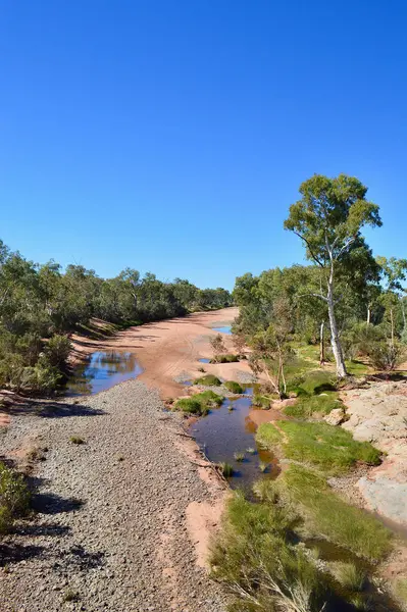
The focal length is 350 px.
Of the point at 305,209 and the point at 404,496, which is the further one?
the point at 305,209

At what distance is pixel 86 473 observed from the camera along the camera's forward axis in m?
17.8

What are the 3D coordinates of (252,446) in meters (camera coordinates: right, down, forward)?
(3.24, 9.30, 23.06)

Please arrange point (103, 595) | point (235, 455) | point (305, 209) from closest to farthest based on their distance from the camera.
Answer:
point (103, 595)
point (235, 455)
point (305, 209)

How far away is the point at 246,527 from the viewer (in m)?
12.7

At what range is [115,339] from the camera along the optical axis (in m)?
75.8

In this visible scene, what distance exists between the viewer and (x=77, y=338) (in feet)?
220

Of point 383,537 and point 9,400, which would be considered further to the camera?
point 9,400

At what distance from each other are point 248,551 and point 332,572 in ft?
9.63

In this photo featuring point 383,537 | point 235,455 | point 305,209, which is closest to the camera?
point 383,537

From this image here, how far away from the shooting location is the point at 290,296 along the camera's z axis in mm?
38625

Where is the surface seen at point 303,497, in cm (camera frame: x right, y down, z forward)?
(459, 878, 1598)

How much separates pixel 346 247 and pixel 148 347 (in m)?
43.0

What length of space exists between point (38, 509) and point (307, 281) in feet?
101

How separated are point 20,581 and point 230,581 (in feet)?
20.8

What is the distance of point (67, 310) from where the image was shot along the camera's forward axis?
63188 millimetres

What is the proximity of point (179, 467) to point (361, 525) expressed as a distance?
9.29 m

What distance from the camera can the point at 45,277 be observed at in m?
66.5

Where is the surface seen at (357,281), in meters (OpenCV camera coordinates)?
(14.98, -2.43, 33.84)

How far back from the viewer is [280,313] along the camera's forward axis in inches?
1236

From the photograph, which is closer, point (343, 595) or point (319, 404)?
point (343, 595)

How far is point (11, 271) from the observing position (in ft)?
140

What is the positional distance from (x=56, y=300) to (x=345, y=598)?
6305 cm
